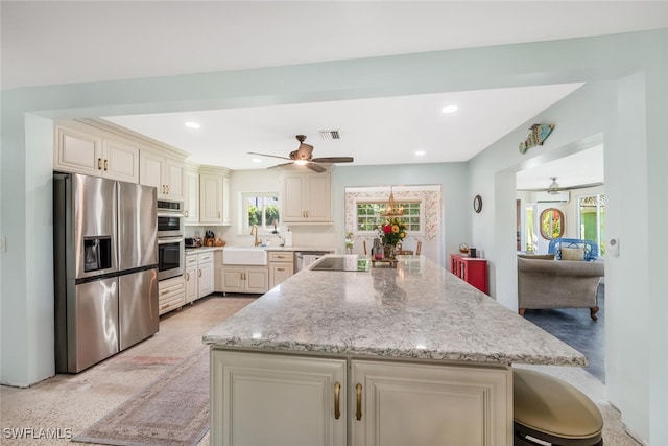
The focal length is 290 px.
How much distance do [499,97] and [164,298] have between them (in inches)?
174

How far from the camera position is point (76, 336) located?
2369 millimetres

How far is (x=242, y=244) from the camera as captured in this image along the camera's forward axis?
5.64m

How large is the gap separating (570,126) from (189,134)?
3.75m

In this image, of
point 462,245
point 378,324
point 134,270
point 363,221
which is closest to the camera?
point 378,324

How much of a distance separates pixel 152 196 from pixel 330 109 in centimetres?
222

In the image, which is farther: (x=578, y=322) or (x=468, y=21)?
(x=578, y=322)

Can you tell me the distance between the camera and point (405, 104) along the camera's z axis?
100 inches

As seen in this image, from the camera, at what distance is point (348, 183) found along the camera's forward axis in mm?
5164

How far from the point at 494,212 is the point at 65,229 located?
15.1ft

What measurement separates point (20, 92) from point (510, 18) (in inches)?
134

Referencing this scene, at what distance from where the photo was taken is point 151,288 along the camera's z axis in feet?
10.4

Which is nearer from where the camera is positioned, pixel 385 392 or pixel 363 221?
pixel 385 392

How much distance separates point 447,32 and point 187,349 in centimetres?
344

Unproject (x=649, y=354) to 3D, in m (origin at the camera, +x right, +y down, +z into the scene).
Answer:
(1.74, 0.72, 1.57)

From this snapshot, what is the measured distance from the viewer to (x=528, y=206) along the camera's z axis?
28.1 feet

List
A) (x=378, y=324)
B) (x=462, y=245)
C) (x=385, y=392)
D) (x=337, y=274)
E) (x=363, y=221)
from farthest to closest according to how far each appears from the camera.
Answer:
(x=363, y=221)
(x=462, y=245)
(x=337, y=274)
(x=378, y=324)
(x=385, y=392)

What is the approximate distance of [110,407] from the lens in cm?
200

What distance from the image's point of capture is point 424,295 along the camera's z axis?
155 centimetres

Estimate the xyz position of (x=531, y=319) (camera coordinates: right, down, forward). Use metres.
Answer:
(2.59, 1.26, 3.73)

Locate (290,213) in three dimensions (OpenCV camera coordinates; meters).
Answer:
(-0.78, -0.17, 5.15)

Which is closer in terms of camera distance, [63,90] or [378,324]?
[378,324]

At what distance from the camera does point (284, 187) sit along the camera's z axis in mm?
5152
